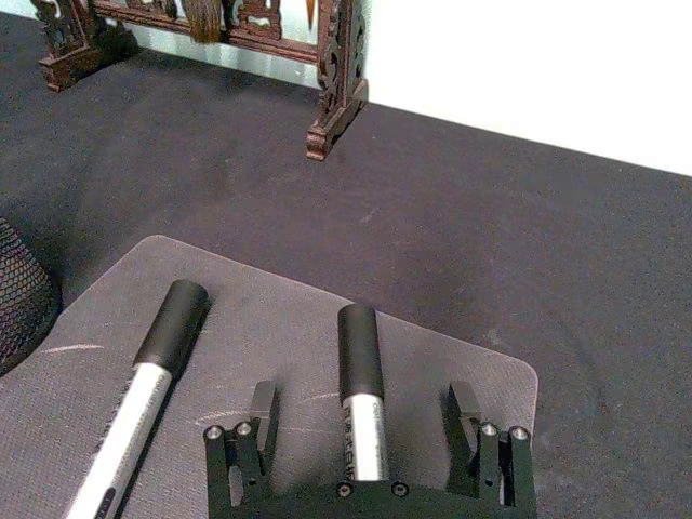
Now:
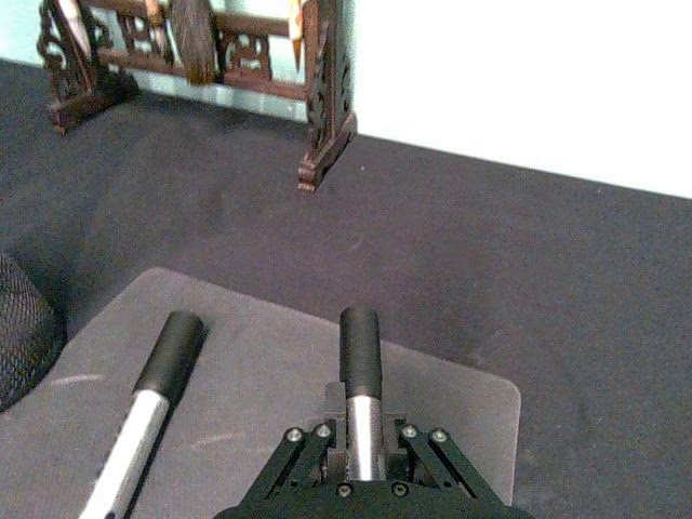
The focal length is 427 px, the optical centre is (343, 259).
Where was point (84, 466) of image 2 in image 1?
[82, 440]
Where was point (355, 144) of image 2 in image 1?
[366, 112]
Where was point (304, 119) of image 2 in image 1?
[314, 83]
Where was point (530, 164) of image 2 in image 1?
[548, 140]
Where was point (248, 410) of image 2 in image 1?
[254, 385]
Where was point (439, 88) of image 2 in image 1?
[458, 54]
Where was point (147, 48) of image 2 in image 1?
[148, 1]
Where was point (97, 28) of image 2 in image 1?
out of view
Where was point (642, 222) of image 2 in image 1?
[664, 203]
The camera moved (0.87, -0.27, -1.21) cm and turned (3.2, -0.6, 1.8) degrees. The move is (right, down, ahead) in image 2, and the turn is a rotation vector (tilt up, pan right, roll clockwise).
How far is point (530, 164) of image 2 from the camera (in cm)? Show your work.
In image 1: (548, 140)
Lens distortion: small
With the camera's turn undone = (548, 140) rotated by (-3.2, 0.6, -1.8) degrees = (547, 158)
Shift in x = 547 - 530 = 17 px
Pixels from centre = 547 - 343 = 204 px
Depth = (focal length × move right - pixels from centre × move ahead) / shift = (427 × 0.87 - 204 × (-1.21)) / 17 = (371.49 - (-246.84)) / 17 = 618.33 / 17 = 36.4 cm
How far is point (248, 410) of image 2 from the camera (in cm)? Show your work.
In image 1: (254, 385)
Lens distortion: small
With the camera's turn undone = (254, 385) rotated by (-3.2, 0.6, -1.8) degrees = (261, 414)
Shift in x = 261 - 248 = 13 px
Pixels from centre = 261 - 343 = -82 px
Depth = (focal length × move right - pixels from centre × move ahead) / shift = (427 × 0.87 - (-82) × (-1.21)) / 13 = (371.49 - 99.22) / 13 = 272.27 / 13 = 20.9 cm
